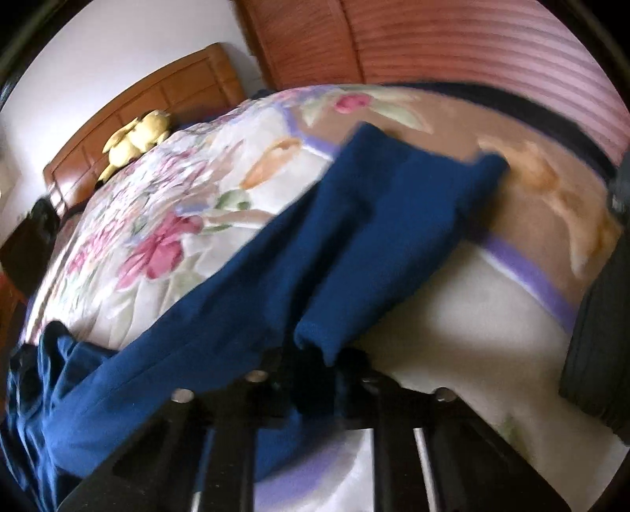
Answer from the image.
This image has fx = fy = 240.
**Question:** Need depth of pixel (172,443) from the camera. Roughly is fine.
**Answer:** 4 cm.

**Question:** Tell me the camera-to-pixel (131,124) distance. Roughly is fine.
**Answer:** 76 cm.

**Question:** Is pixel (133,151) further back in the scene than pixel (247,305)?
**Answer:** Yep.

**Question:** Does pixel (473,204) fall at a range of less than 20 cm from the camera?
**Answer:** Yep.

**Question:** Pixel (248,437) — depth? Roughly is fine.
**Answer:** 5 cm.

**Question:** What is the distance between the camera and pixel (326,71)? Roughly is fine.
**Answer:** 58 cm.

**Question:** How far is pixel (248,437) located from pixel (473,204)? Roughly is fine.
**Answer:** 15 cm.

